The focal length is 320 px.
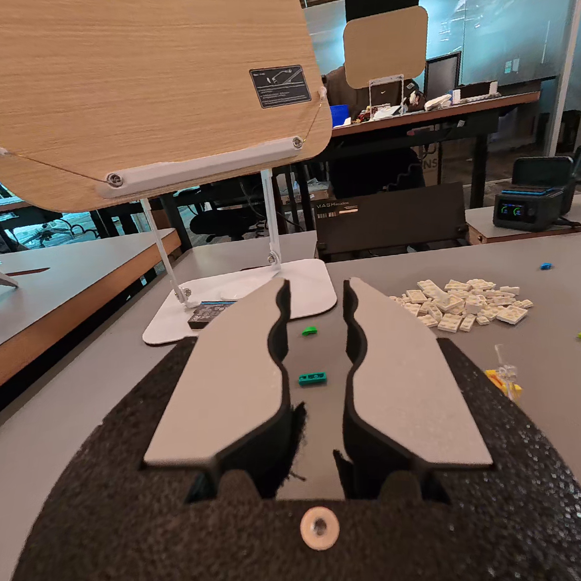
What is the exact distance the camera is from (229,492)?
0.185 feet

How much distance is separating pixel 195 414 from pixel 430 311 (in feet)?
0.922

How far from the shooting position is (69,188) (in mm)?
291

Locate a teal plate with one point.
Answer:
(313, 378)

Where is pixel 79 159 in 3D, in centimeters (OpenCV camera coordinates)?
(-17.6, -10.9, 29.4)

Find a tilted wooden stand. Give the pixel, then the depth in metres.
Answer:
(120, 59), 0.309 metres

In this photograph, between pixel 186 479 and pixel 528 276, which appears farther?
pixel 528 276

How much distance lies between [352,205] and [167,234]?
0.345 metres

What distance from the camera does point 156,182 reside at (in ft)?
1.009

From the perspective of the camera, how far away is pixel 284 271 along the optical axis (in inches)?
18.43

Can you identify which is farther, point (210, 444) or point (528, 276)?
point (528, 276)

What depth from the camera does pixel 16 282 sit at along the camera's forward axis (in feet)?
1.620

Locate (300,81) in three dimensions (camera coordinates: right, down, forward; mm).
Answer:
(14, -245, 392)

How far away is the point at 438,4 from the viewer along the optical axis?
298.0 centimetres

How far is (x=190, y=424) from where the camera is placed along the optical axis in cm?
7.0

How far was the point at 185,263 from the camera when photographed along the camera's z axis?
0.599 m

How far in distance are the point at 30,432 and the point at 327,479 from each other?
0.813 feet

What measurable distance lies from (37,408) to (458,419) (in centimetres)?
35.9

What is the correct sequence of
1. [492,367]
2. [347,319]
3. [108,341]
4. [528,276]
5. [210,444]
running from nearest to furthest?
[210,444] < [347,319] < [492,367] < [528,276] < [108,341]
